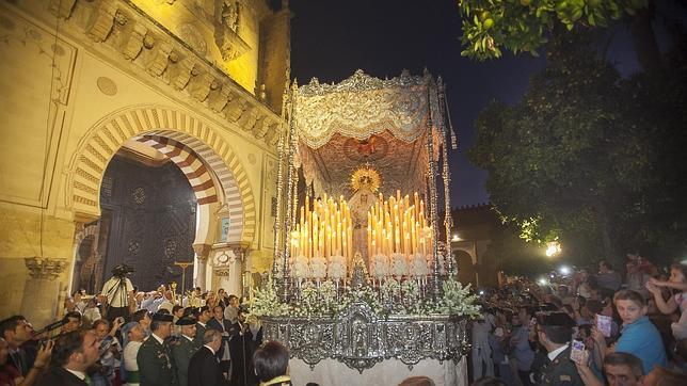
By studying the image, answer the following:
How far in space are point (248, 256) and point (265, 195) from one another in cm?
202

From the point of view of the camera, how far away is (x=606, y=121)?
356 inches

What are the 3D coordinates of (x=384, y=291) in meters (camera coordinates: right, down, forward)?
(0.65, 1.56, 6.27)

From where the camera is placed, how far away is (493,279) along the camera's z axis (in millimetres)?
27234

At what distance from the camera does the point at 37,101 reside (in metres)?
6.87

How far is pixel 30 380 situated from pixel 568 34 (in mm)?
11629

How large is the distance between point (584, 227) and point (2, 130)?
1249cm

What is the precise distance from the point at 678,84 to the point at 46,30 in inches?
500

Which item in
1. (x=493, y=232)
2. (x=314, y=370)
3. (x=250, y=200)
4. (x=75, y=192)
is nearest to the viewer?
(x=314, y=370)

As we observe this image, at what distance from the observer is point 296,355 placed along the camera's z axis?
6.25 metres

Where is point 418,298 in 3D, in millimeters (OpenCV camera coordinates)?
(1187, 1659, 6250)

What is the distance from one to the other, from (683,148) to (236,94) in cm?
1102

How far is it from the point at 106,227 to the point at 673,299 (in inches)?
762

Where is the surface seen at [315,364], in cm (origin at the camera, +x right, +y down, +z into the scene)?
(-44, 265, 612)

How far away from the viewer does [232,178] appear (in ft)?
38.1

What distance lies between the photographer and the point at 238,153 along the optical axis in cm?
1185

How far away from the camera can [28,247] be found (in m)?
6.48

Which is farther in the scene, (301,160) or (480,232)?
(480,232)

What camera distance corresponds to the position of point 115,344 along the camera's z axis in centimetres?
621

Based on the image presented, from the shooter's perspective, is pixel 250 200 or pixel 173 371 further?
pixel 250 200

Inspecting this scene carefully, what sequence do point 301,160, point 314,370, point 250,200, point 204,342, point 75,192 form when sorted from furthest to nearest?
point 250,200 → point 301,160 → point 75,192 → point 314,370 → point 204,342

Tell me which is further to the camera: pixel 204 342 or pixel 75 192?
pixel 75 192

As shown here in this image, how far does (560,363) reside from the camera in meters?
3.45
